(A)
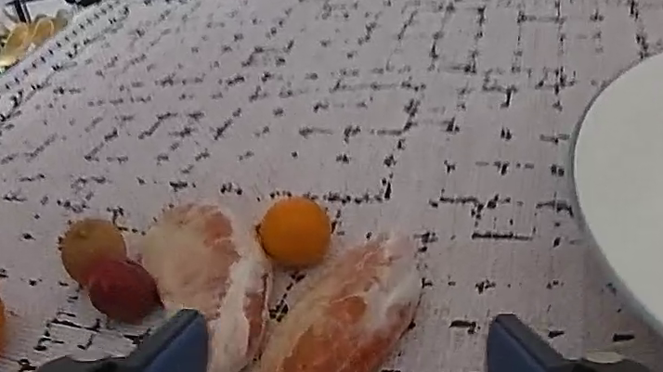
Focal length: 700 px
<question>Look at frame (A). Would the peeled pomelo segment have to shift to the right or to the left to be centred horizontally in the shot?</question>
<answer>right</answer>
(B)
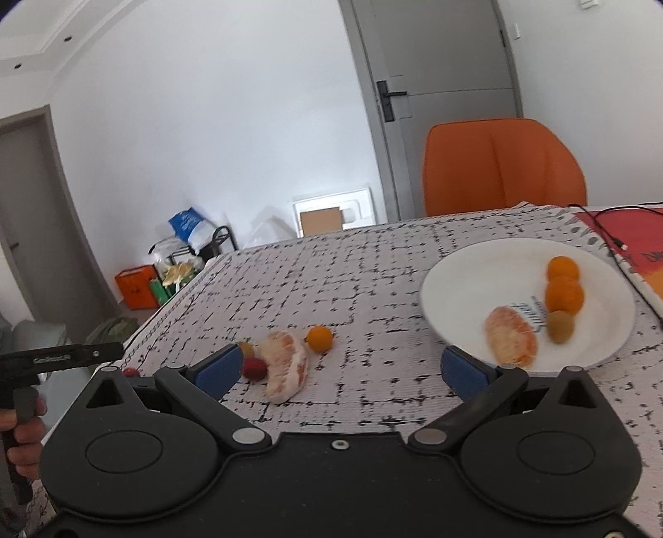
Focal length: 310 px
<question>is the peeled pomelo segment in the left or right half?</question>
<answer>right</answer>
